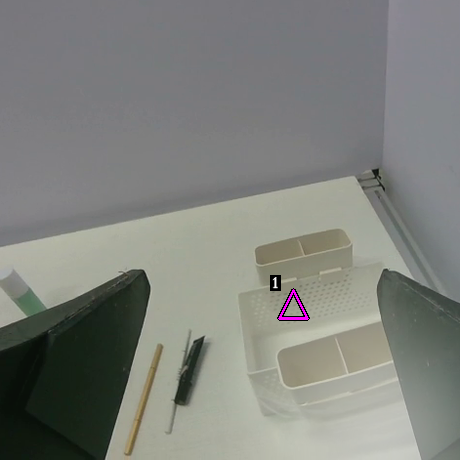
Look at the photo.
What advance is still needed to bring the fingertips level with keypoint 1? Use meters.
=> 0.183
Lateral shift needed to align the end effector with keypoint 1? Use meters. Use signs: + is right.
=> +0.044
